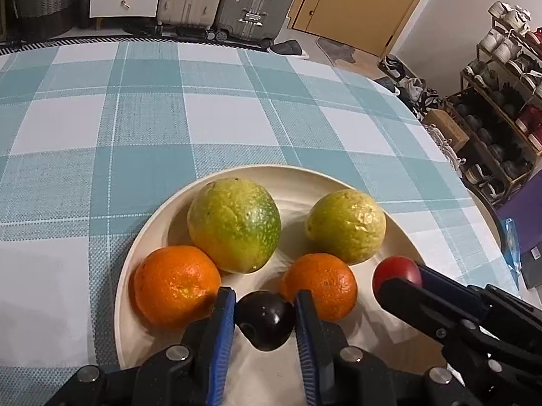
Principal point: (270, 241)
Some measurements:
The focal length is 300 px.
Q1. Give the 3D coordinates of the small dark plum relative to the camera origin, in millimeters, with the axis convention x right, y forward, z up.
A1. (-1, 119, -42)

